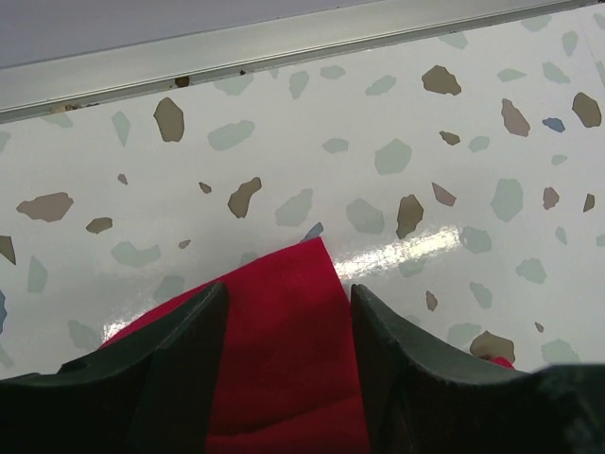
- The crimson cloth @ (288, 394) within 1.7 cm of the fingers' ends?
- No
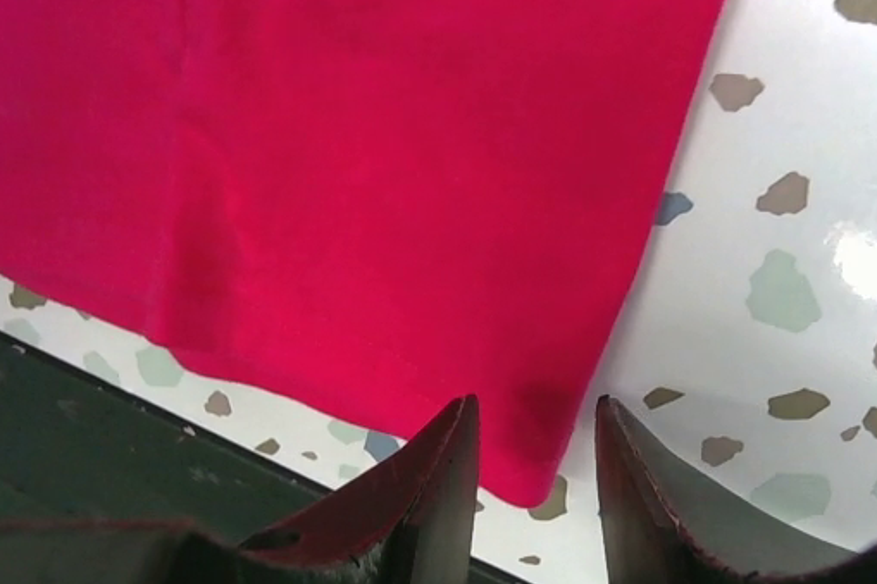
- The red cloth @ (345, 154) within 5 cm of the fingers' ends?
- No
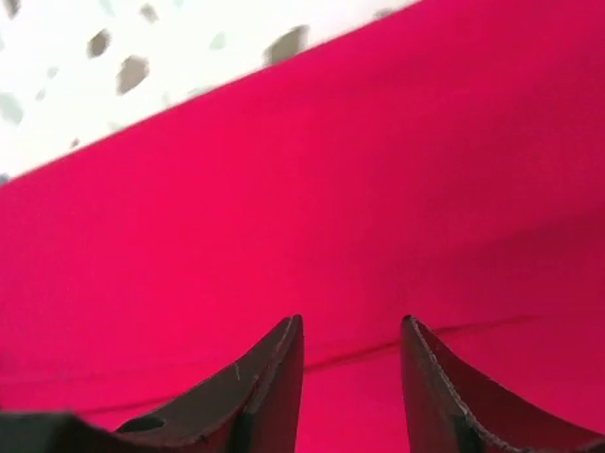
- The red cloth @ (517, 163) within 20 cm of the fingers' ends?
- Yes
